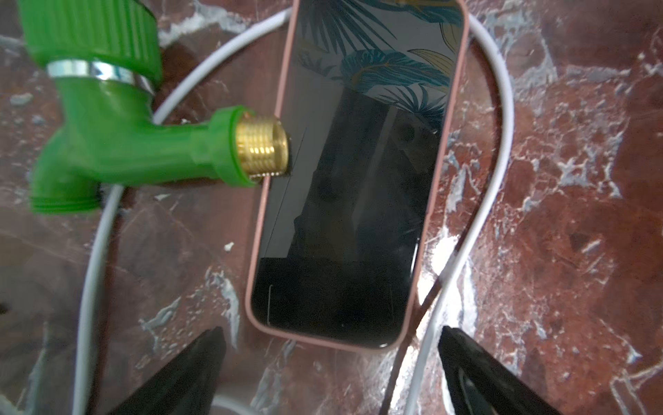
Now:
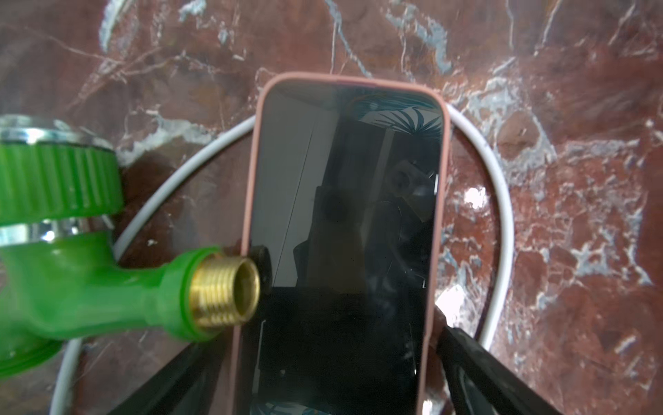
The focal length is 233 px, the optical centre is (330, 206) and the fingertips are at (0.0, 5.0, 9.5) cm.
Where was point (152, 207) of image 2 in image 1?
[187, 87]
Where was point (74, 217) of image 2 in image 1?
[125, 66]
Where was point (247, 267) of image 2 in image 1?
[279, 134]
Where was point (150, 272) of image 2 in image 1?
[194, 127]
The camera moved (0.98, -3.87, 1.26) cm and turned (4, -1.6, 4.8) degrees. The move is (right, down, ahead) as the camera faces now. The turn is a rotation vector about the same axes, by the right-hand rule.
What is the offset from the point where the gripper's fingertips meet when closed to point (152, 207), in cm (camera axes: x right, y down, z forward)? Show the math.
Same point in image 1: (187, 87)
Lens distortion: small, but non-square pixels can throw off triangulation
Depth by eye ≈ 9.9 cm
Right of the camera = (x − centre x) × depth ÷ focal length = (152 − 330) × 9.9 ÷ 233 = -7.6 cm
Down from the camera = (y − centre y) × depth ÷ focal length = (207 − 206) × 9.9 ÷ 233 = 0.0 cm
From the fingertips = (right, down, depth) − fingertips = (-7.6, 0.0, 9.9) − (0.0, 5.0, 9.5) = (-7.6, -5.0, 0.4) cm
Between the fingers? no
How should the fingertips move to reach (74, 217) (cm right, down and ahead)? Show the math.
Same point in image 1: (125, 66)
Lens distortion: small, but non-square pixels can throw off triangulation
Depth by eye ≈ 7.7 cm
Right of the camera = (x − centre x) × depth ÷ focal length = (74 − 330) × 7.7 ÷ 233 = -8.5 cm
Down from the camera = (y − centre y) × depth ÷ focal length = (217 − 206) × 7.7 ÷ 233 = 0.4 cm
From the fingertips = (right, down, depth) − fingertips = (-8.5, 0.4, 7.7) − (0.0, 5.0, 9.5) = (-8.5, -4.6, -1.8) cm
Between the fingers? no
